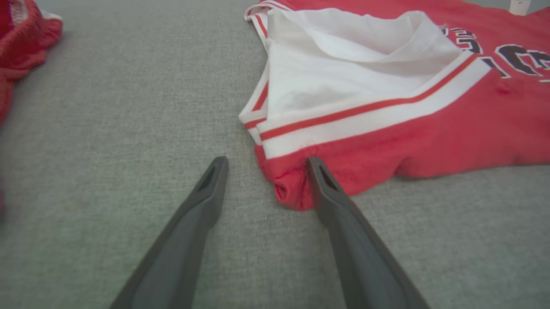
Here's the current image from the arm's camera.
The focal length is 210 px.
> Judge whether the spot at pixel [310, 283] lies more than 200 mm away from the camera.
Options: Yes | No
No
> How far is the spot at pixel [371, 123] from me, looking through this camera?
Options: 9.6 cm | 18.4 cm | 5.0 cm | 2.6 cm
9.6 cm
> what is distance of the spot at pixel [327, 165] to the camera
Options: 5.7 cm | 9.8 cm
9.8 cm
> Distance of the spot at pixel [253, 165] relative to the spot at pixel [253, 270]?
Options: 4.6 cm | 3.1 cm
4.6 cm
